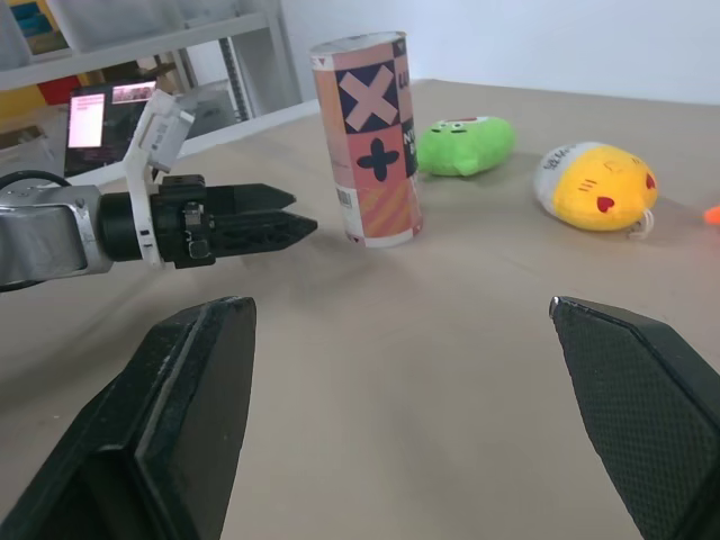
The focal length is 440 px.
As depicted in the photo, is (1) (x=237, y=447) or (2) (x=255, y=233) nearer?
(1) (x=237, y=447)

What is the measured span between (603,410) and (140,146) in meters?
0.291

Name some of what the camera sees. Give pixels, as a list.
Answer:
- small screen (89, 118)

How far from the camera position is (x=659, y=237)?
28.7 cm

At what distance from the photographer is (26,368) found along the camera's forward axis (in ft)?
0.968

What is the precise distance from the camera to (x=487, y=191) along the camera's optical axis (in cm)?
38.8

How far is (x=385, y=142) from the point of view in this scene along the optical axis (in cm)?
30.4

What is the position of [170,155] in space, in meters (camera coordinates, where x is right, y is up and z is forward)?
(-0.126, 0.075, 0.290)

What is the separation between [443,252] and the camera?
32.1 centimetres

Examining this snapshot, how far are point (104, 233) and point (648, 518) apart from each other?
1.022 feet

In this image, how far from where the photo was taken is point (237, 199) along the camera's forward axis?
34.9 cm

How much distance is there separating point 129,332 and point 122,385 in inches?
11.03

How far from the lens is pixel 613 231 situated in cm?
30.3

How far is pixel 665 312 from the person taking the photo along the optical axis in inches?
9.19

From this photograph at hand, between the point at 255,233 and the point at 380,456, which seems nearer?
the point at 380,456

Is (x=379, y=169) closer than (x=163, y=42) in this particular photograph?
Yes

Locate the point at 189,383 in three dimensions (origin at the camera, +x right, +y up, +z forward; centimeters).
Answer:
(-2.4, -1.6, 6.2)
